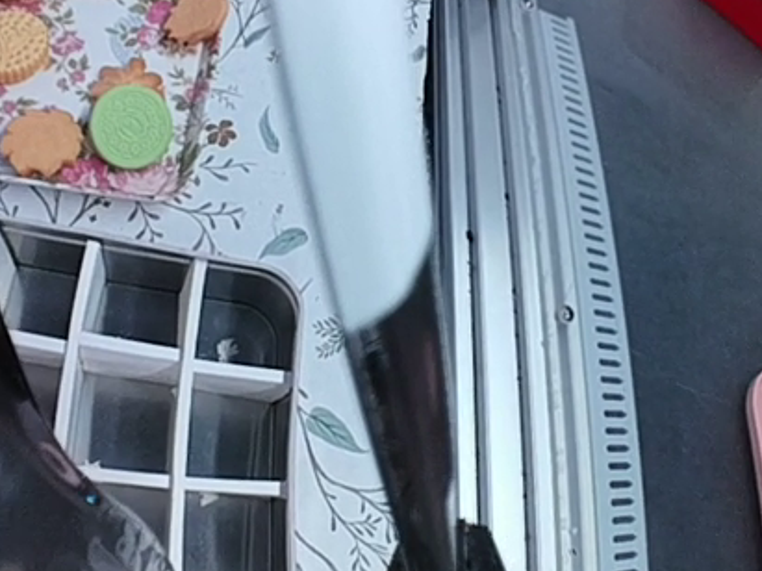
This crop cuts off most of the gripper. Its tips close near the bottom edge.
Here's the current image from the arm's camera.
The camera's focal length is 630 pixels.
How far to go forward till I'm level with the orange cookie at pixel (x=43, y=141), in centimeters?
19.4 cm

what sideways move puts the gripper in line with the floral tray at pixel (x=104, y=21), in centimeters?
20.1 cm to the left

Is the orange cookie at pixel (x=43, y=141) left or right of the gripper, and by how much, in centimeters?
19.6 cm to the left

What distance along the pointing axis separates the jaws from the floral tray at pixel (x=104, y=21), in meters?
0.281 m

